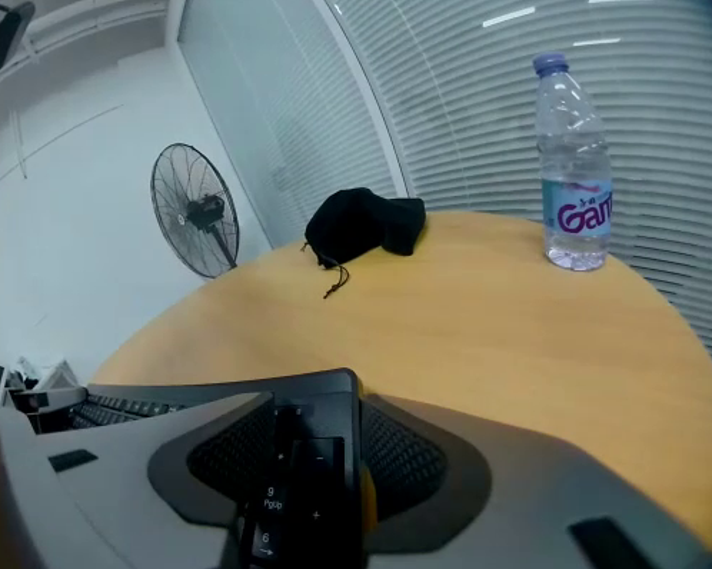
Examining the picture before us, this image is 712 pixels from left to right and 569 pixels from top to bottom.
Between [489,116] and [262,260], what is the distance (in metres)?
0.68

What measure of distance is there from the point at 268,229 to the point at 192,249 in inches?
19.40

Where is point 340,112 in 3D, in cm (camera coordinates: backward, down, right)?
(-56.3, -53.2, -3.1)

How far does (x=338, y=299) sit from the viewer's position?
0.866ft

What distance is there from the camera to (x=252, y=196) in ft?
3.96

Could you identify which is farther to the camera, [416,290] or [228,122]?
[228,122]

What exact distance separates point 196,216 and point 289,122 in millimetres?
696

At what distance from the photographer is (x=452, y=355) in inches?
5.77

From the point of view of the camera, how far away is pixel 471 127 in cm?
39.8

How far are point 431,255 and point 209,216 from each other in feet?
3.82

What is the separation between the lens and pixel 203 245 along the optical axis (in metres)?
1.03

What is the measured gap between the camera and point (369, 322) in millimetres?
208

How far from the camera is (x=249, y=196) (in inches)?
48.75

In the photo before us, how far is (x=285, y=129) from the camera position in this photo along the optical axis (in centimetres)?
73.5

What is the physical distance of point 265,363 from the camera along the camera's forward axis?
0.20m

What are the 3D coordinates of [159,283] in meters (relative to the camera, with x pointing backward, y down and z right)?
(-1.015, -0.004, -1.209)

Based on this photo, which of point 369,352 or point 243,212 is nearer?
point 369,352

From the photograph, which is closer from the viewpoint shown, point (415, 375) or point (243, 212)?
point (415, 375)

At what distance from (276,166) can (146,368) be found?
96.8 centimetres

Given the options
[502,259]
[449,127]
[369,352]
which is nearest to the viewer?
[369,352]

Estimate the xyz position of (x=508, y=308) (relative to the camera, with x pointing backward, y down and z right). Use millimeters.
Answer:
(-163, 19, 126)

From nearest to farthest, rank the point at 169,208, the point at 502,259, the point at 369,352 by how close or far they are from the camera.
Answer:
the point at 369,352 → the point at 502,259 → the point at 169,208

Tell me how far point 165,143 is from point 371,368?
1.72 metres
